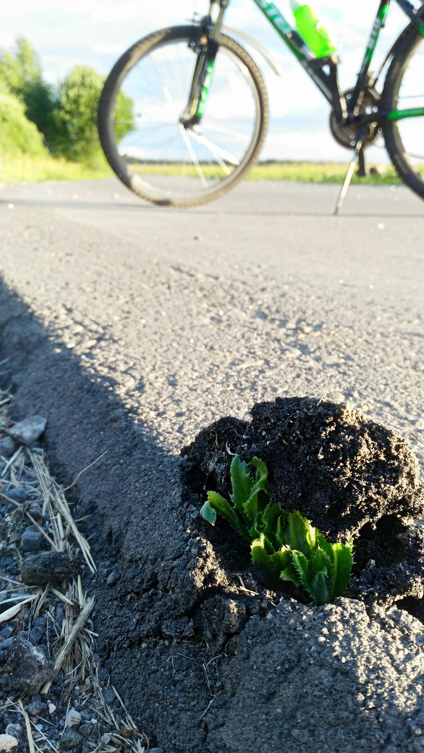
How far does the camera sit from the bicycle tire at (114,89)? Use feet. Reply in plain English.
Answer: Its depth is about 10.1 ft.
